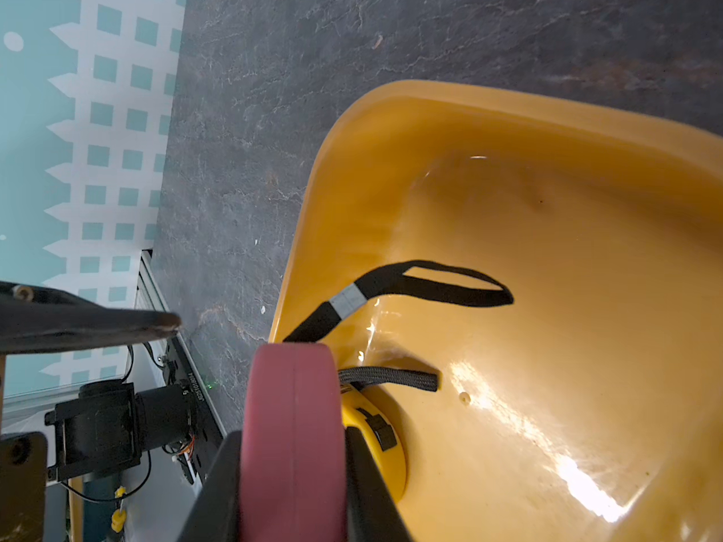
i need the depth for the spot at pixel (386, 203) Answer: 8.4 inches
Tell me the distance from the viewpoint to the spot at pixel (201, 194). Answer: 17.3 inches
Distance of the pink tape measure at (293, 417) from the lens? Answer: 3.1 inches
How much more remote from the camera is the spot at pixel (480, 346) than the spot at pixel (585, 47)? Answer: 1.3 inches
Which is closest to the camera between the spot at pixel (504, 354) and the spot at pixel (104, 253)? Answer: the spot at pixel (504, 354)
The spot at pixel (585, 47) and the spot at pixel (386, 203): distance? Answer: 4.0 inches
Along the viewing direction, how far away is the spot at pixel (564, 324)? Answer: 6.8 inches
